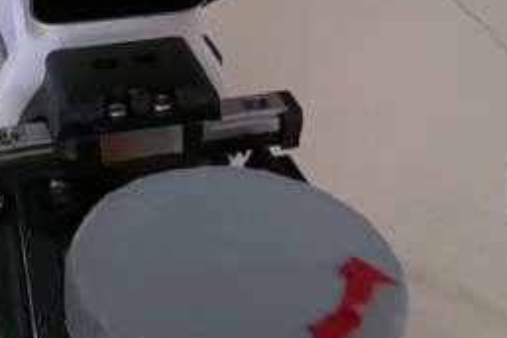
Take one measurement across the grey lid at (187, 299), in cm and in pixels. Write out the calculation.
Real size ≈ 4.1 cm
Opposite edges: (66, 295), (406, 307)
Size in pixels = √((406 − 66)² + (307 − 295)²) = 340 px
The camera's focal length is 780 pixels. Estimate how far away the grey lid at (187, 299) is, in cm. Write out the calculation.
Depth = focal length × real size ÷ size in pixels = 780 × 4.1 ÷ 340 = 9.4 cm
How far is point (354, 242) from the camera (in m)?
0.099
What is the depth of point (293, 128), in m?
0.177
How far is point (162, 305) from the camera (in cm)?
8.9
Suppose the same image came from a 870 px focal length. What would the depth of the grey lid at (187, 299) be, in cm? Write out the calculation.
Depth = focal length × real size ÷ size in pixels = 870 × 4.1 ÷ 340 = 10.5 cm
